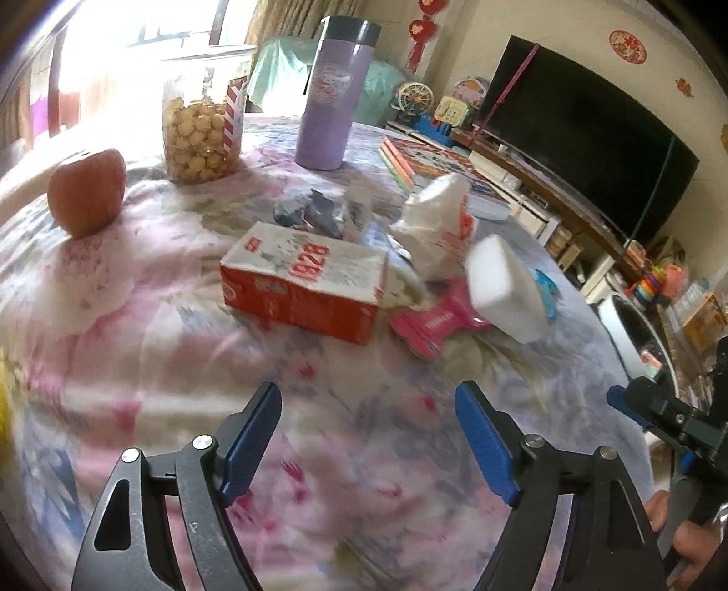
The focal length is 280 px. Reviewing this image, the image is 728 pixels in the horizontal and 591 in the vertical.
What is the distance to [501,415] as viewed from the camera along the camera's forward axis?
8.6 cm

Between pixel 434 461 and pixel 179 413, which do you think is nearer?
pixel 179 413

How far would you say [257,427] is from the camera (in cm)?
8.5

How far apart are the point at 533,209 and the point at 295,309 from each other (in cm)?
140.2

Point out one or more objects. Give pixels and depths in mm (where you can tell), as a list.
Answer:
- white foam block (505, 289): 148 mm
- purple tumbler (332, 96): 238 mm
- snack jar (200, 123): 194 mm
- crumpled white bag (437, 227): 187 mm
- apple (87, 193)
- pink wrapper (432, 321): 179 mm

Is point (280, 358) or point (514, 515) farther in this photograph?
point (280, 358)

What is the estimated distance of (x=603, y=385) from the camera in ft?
0.66

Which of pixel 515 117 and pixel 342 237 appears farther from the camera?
pixel 515 117

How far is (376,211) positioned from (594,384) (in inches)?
10.87

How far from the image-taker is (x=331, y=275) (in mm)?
144

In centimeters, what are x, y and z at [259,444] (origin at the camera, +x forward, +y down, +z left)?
(8.4, 4.4, 3.7)

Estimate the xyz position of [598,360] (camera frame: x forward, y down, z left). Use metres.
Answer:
(0.219, 0.047, -0.236)

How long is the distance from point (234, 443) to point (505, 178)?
5.084 feet

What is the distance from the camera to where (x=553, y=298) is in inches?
10.27

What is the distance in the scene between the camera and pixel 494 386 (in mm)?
169

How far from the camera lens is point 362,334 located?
6.02 inches

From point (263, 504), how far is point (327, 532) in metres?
0.03

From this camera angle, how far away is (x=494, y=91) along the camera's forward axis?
42.70 inches
